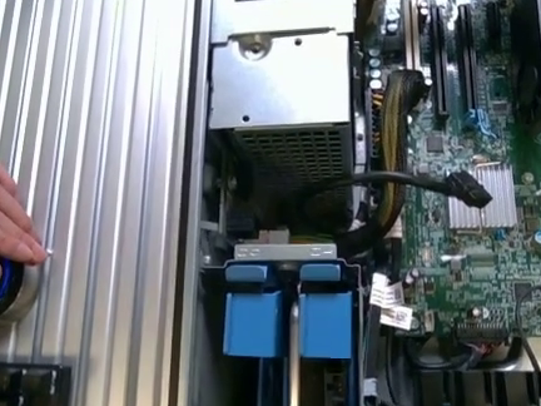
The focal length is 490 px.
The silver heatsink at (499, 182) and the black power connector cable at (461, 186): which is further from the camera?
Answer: The silver heatsink.
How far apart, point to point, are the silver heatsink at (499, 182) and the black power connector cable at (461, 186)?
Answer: About 8.0 cm.
